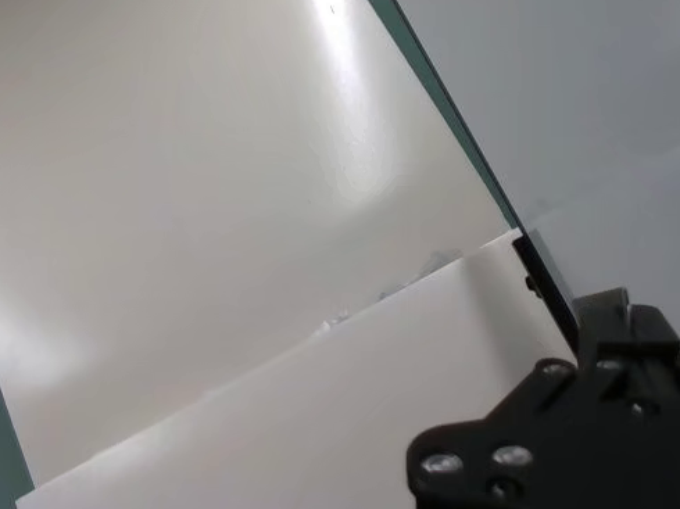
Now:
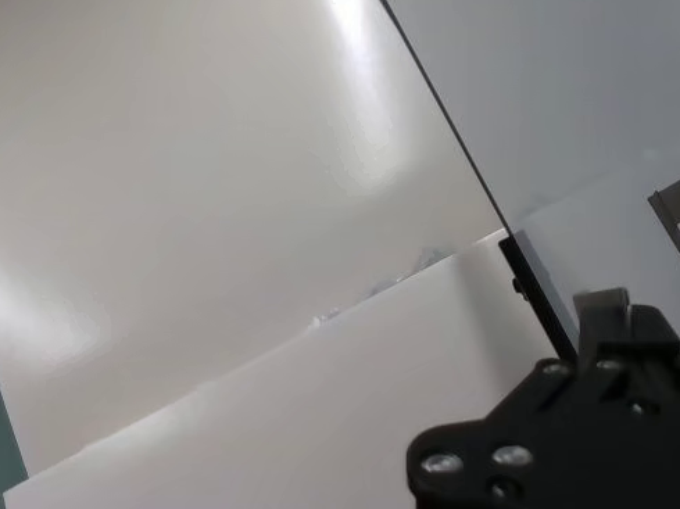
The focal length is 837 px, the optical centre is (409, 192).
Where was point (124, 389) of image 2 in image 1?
[129, 398]
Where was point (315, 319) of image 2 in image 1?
[324, 324]
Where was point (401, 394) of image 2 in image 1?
[413, 394]
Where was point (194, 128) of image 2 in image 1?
[196, 140]
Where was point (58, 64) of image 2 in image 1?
[57, 79]
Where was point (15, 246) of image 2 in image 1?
[16, 258]
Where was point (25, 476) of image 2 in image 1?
[33, 486]
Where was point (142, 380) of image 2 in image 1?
[147, 389]
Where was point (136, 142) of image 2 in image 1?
[137, 154]
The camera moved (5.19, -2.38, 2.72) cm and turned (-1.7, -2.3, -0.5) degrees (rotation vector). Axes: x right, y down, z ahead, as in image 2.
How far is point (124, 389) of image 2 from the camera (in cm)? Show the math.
Same point in image 1: (129, 398)
Lens distortion: small
With the camera's turn undone = (129, 398) rotated by (1.7, 2.3, 0.5) degrees = (166, 367)
Parallax in x = 166 - 124 = 42 px
Pixels from centre = 166 - 409 = -243 px
Depth = (focal length * move right - pixels from centre * move ahead) / parallax = (837 * 5.19 - (-243) * 2.72) / 42 = (4344.03 - (-660.96)) / 42 = 5004.99 / 42 = 119.2 cm
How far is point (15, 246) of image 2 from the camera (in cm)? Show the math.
Same point in image 1: (16, 258)
Lens distortion: small
With the camera's turn undone = (16, 258) rotated by (1.7, 2.3, 0.5) degrees = (56, 229)
Parallax in x = 56 - 15 = 41 px
Pixels from centre = 56 - 409 = -353 px
Depth = (focal length * move right - pixels from centre * move ahead) / parallax = (837 * 5.19 - (-353) * 2.72) / 41 = (4344.03 - (-960.16)) / 41 = 5304.19 / 41 = 129.4 cm
